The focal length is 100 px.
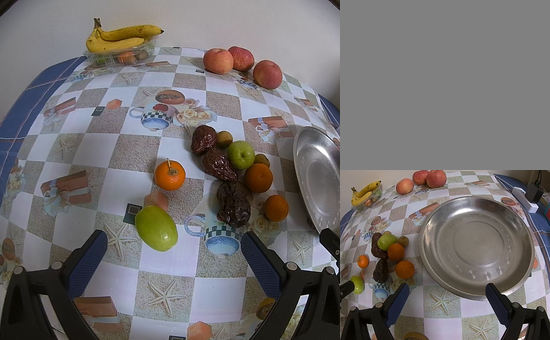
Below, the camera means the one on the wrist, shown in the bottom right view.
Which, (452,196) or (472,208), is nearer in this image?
(472,208)

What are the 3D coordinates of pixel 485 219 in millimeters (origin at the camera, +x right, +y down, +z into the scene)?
(99, -89, 224)

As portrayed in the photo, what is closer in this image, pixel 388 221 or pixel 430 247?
pixel 430 247

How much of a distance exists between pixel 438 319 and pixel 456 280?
78mm

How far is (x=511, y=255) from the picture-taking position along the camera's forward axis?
0.591 feet

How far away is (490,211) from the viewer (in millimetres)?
223

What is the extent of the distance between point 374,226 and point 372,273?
0.171m

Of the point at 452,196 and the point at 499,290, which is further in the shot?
the point at 452,196

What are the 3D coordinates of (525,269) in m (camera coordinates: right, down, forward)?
(0.145, 0.026, 0.142)

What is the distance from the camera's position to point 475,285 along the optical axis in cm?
16.5

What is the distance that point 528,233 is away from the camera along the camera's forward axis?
160mm

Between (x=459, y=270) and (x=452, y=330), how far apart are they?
111 millimetres

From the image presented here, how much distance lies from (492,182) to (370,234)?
50.0 cm

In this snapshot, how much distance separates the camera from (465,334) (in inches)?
5.25

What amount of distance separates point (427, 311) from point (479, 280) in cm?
10.9

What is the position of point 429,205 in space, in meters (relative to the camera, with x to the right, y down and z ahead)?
(-0.045, -0.143, 0.264)

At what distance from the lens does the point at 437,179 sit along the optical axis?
0.906 feet

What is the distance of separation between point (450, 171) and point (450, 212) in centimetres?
33.5

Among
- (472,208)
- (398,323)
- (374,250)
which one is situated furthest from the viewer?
(472,208)

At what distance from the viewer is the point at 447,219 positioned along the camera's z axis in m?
0.231

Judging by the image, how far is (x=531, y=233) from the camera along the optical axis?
19.2 centimetres

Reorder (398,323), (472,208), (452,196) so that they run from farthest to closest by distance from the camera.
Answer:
(452,196)
(472,208)
(398,323)

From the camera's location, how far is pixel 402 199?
1.015 feet
